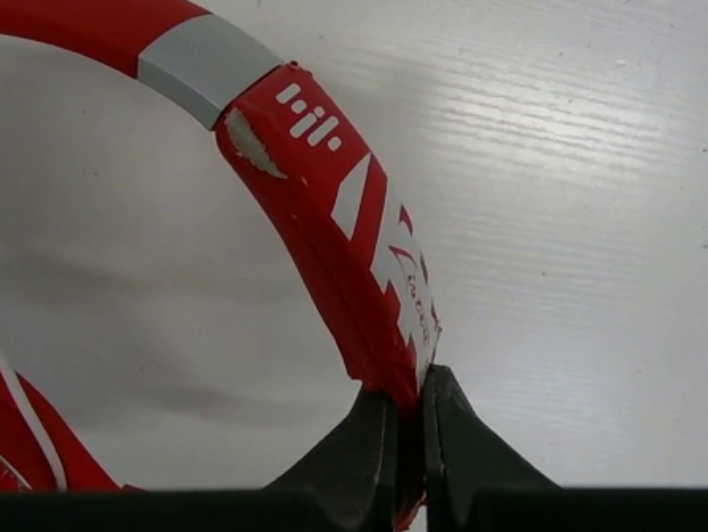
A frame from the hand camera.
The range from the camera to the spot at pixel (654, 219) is 26.5 cm.
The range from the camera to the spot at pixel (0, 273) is 29.5 cm.
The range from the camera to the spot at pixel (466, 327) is 28.4 cm.
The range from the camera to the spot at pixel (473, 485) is 7.6 cm.
